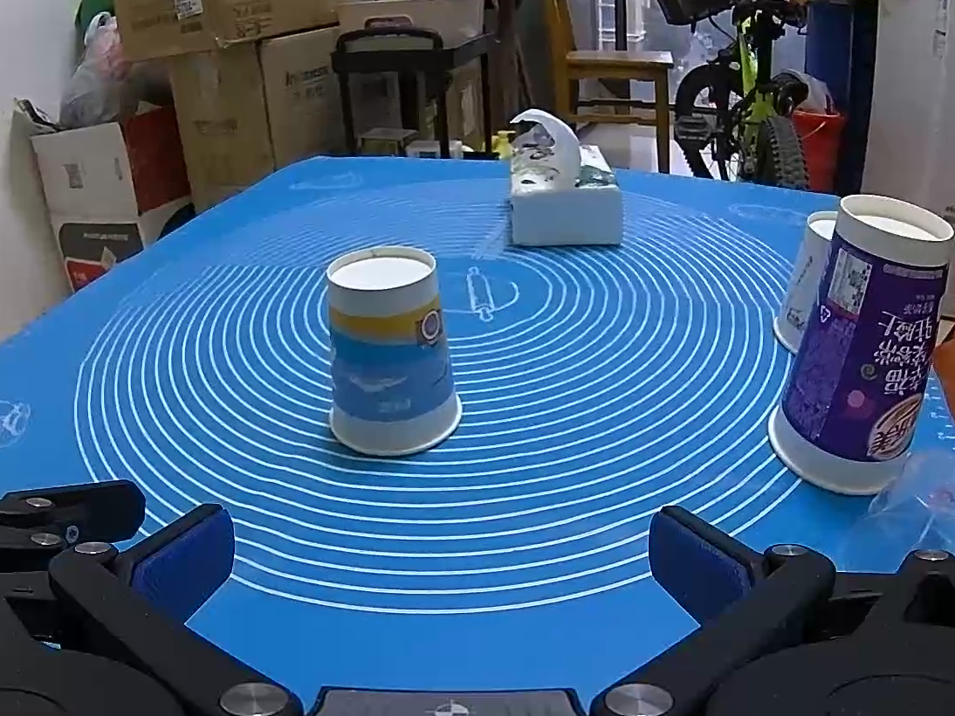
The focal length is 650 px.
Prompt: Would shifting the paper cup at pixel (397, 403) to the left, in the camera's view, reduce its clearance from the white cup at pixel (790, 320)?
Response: no

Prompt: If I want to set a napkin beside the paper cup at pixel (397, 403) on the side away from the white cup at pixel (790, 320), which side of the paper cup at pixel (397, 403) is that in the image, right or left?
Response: left

